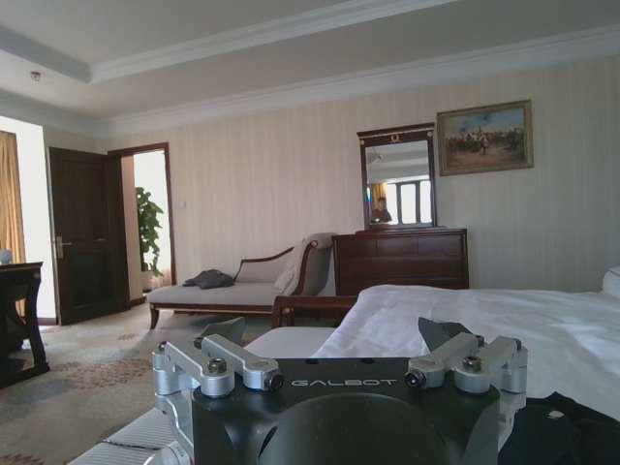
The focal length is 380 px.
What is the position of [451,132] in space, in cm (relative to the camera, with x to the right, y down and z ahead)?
(131.2, -99.5, 358.3)

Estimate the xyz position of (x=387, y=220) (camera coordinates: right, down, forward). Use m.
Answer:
(0.736, -0.173, 3.779)

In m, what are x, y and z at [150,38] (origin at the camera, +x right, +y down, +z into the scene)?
(-1.331, -1.643, 3.112)

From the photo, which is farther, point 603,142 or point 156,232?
point 156,232

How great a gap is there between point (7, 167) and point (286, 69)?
3.40 metres

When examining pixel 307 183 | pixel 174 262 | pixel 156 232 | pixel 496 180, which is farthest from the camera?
pixel 156 232

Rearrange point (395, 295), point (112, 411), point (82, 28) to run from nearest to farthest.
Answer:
point (395, 295) → point (112, 411) → point (82, 28)

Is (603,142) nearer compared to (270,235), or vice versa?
(603,142)

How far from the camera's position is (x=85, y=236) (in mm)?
4440

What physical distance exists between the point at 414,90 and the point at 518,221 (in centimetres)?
157.1

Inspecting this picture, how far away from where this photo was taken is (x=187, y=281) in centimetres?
415.4

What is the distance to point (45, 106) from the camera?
163.21 inches

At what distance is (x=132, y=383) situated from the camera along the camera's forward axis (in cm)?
246.7

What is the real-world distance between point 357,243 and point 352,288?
0.41m

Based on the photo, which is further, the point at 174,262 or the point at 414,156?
the point at 174,262

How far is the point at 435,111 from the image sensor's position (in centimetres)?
363.0

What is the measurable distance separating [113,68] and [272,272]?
2470 millimetres

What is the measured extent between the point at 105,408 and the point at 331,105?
3.25 meters

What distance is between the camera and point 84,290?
4.42 metres

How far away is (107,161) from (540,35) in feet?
15.75

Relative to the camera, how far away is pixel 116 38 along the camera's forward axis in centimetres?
307.9

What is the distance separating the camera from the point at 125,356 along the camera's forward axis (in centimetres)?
301.2

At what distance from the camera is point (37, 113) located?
4.07 meters
